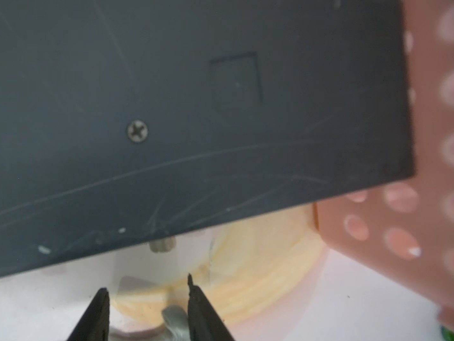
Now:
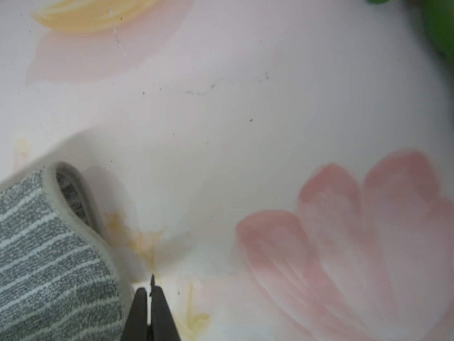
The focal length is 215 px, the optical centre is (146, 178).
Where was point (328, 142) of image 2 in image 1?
out of view
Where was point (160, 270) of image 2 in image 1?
out of view
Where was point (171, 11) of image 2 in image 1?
[280, 307]
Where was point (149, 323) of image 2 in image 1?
on the gripper
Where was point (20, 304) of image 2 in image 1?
out of view
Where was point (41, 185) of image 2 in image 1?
out of view
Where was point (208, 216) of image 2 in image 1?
out of view
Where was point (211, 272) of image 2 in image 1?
out of view
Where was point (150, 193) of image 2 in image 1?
out of view
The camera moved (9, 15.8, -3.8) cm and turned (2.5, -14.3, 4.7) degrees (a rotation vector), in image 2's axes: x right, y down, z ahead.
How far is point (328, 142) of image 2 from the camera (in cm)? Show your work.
Same point in image 1: out of view, so can't triangulate
Depth ≈ 11.8 cm
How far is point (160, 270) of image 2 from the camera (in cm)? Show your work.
Same point in image 1: out of view, so can't triangulate
Depth ≈ 13.4 cm
